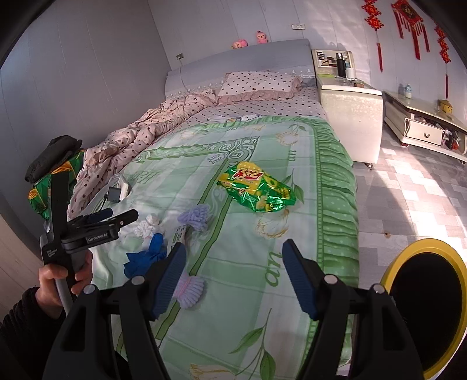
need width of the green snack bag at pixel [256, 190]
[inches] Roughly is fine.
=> Just about 3 inches.
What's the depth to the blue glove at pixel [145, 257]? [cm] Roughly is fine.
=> About 33 centimeters from the camera.
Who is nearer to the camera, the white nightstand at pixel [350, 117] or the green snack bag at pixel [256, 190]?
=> the green snack bag
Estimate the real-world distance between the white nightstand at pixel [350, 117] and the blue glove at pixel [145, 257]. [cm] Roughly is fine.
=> About 131 centimeters, straight-line.
